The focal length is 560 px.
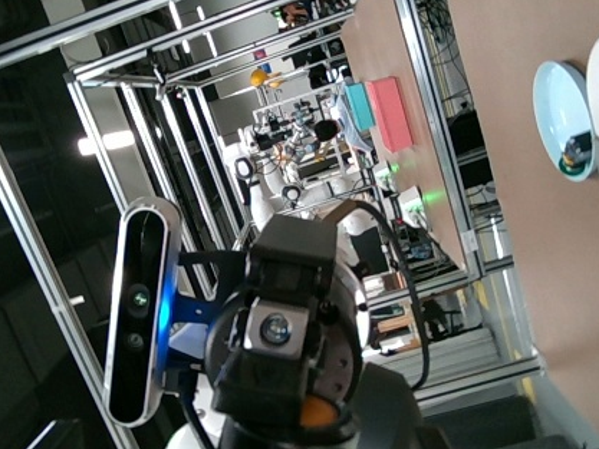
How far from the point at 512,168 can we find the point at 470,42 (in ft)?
0.972

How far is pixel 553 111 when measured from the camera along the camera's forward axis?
34.31 inches

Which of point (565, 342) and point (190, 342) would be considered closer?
point (190, 342)

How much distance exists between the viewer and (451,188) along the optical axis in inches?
79.97

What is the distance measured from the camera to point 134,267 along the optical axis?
0.266 metres

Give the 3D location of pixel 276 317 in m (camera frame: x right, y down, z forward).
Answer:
(-0.010, 0.039, 0.229)

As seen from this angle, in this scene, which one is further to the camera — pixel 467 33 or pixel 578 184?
pixel 467 33

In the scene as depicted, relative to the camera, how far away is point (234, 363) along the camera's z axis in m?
0.221

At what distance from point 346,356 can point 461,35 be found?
1.190 meters

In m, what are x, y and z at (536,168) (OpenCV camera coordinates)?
(0.445, -0.105, 1.053)

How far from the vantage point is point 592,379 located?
1.069 meters

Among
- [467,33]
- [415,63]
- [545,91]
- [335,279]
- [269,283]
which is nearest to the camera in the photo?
[269,283]

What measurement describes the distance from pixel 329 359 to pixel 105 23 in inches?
49.38

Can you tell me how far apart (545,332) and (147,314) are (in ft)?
4.005

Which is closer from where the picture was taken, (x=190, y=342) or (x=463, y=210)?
(x=190, y=342)

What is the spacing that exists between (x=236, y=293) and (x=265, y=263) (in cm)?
2.6

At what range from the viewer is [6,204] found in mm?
1370

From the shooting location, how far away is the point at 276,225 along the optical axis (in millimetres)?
277

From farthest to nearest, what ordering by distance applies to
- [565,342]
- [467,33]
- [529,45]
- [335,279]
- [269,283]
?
[467,33] → [565,342] → [529,45] → [335,279] → [269,283]

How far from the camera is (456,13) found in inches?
50.29

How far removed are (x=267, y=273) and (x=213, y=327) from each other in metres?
0.039

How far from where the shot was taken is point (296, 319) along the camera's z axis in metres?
0.226

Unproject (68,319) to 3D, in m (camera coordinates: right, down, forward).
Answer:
(-0.608, 0.250, 1.439)
